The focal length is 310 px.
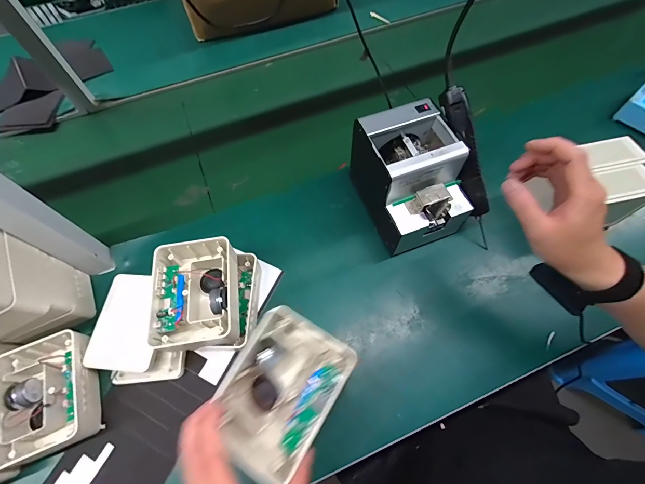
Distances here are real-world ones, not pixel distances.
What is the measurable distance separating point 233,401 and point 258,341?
6.6cm

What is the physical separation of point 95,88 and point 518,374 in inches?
41.35

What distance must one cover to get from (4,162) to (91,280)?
1.263 ft

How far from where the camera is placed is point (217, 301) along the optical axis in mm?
407

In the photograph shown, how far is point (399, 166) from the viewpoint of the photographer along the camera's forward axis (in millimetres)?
417

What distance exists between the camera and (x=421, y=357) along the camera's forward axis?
454 mm

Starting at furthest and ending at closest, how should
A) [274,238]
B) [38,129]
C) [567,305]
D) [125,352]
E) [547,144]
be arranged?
[38,129] → [274,238] → [125,352] → [567,305] → [547,144]

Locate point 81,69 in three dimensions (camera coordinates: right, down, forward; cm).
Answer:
(-59.7, -42.8, 75.8)

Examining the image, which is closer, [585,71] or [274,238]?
[274,238]

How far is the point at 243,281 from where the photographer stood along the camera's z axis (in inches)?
18.60

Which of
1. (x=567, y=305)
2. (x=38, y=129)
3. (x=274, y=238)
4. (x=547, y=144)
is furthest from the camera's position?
(x=38, y=129)

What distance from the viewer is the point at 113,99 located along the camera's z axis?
73.0 cm

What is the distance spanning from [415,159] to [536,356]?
0.342 meters

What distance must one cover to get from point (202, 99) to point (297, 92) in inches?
8.94

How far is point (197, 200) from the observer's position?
59.9 centimetres

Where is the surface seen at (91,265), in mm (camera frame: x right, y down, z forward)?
(-371, 37, 492)

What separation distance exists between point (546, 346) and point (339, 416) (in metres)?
0.320

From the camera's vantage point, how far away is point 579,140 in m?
0.732

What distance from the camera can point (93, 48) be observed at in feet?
2.657

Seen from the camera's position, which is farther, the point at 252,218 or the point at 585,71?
the point at 585,71

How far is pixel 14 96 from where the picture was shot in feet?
2.335

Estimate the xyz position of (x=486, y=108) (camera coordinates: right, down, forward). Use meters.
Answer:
(0.503, -0.407, 0.937)

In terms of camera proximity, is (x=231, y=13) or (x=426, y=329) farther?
(x=231, y=13)
